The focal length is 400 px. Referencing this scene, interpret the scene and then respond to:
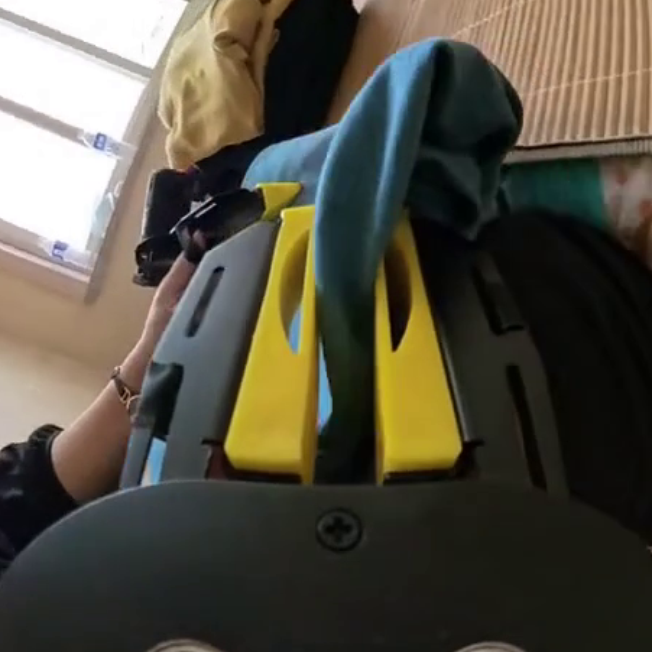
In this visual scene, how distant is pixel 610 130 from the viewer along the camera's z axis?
0.542 feet

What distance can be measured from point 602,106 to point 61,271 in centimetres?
161.3

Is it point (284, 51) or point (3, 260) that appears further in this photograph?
point (3, 260)

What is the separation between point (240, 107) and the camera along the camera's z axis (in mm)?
454

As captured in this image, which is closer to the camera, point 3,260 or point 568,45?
point 568,45

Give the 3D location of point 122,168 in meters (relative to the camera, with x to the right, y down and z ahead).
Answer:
(-0.785, -0.557, 1.340)

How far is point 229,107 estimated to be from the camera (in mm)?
460

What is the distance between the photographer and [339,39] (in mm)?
514

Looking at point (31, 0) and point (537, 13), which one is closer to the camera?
point (537, 13)

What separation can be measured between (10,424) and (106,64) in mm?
1375

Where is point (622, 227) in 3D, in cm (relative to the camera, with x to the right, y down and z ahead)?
(14.9, -4.1, 16.6)

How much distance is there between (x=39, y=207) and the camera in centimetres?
132.8

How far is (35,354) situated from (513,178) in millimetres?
1588

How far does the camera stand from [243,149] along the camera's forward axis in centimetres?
55.8

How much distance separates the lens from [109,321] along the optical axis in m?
1.438

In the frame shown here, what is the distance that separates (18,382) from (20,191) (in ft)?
2.532

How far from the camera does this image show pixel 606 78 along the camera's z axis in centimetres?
16.7

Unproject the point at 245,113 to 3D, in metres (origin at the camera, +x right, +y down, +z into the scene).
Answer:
(-0.106, -0.265, 0.458)

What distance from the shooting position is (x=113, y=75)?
4.285 feet

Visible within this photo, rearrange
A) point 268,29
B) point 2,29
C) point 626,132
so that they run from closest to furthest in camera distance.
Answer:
point 626,132 < point 268,29 < point 2,29

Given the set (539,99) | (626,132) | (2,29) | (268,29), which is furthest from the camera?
(2,29)

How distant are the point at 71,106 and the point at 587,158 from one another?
1.781 meters

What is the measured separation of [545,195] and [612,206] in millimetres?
42
